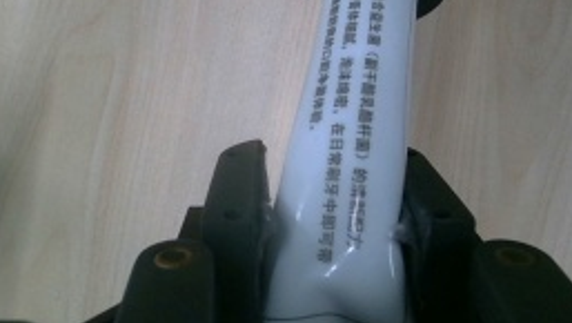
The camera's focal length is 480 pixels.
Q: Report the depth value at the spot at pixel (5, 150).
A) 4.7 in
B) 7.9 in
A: B
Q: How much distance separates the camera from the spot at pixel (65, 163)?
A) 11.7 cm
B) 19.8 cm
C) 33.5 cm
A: B
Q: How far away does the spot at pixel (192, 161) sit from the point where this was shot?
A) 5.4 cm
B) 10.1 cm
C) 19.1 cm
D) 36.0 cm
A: C
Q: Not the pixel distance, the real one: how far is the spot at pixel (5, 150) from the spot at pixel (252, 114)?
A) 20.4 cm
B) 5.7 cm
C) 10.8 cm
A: C
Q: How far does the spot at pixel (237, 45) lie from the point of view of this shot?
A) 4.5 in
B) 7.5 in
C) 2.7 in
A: B
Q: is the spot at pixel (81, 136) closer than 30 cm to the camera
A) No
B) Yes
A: B
